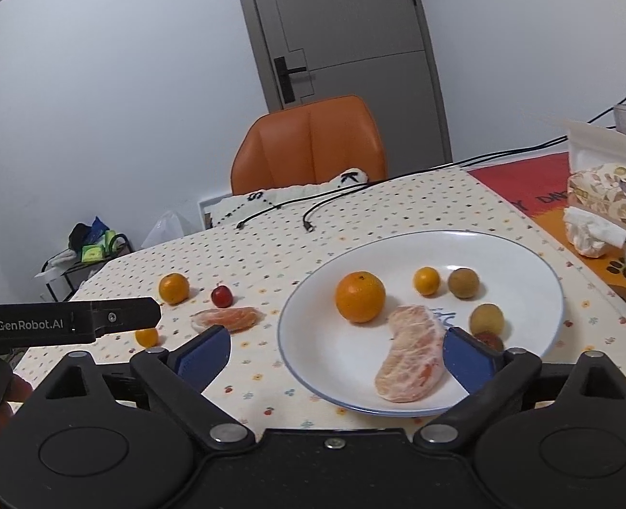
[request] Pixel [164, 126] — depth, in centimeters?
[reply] It's about 169.2 centimeters away.
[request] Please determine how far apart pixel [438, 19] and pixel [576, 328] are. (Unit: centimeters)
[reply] Looks like 168.3 centimeters.
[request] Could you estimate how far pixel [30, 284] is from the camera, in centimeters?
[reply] Its depth is about 202.9 centimeters.
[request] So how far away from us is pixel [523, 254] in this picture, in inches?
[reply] 9.9 inches, roughly.
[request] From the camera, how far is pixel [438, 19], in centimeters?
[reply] The depth is 136.0 centimeters.
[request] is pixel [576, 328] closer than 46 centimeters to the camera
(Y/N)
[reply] Y
